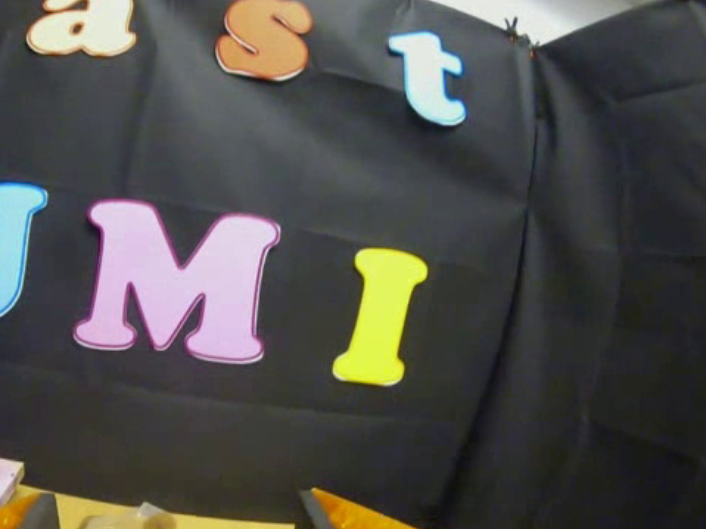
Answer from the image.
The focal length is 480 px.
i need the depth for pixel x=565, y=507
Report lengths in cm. about 90.7 centimetres
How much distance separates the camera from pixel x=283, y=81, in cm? about 96.0 centimetres
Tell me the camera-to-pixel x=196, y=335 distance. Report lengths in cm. about 86.2 centimetres
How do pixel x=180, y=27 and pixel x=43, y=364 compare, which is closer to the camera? pixel x=43, y=364
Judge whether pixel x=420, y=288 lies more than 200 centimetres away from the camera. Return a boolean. false
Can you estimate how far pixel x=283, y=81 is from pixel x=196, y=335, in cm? about 62.8 centimetres
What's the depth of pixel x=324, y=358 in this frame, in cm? about 94.9 centimetres
